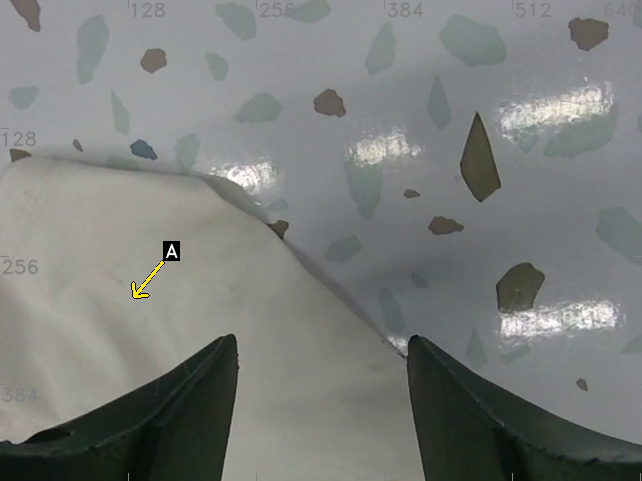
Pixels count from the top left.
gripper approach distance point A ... 44 mm
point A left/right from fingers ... Left: 78 mm
